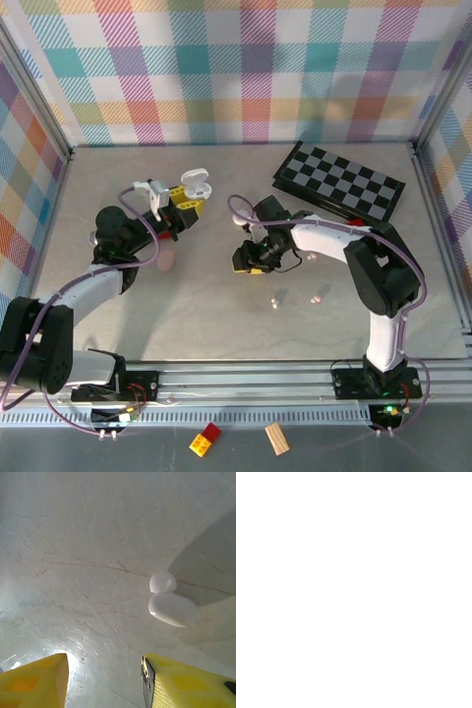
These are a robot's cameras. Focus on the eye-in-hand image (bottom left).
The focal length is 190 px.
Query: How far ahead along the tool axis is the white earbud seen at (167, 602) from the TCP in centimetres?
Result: 1.9 cm
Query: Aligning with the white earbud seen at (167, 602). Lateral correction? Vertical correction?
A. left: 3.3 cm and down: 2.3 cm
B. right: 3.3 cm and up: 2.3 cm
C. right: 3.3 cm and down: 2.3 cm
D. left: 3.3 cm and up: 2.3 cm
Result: B.
